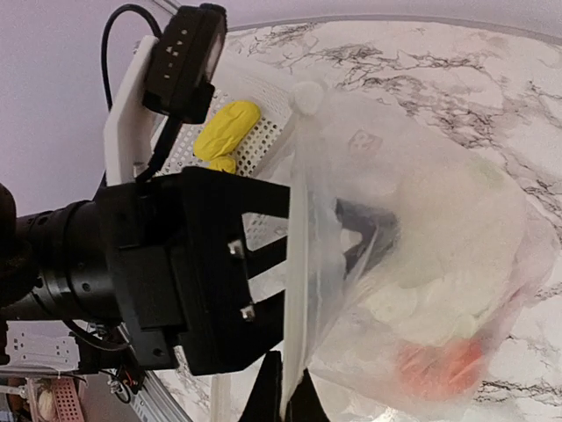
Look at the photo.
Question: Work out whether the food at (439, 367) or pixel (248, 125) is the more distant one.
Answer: Pixel (248, 125) is more distant.

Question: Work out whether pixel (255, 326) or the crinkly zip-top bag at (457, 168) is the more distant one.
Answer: The crinkly zip-top bag at (457, 168) is more distant.

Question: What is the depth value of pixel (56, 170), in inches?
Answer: 21.7 in, roughly.

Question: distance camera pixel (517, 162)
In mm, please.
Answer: Its depth is about 240 mm.

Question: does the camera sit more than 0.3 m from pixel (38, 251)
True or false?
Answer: False

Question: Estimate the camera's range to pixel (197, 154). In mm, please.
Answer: It's about 460 mm away.

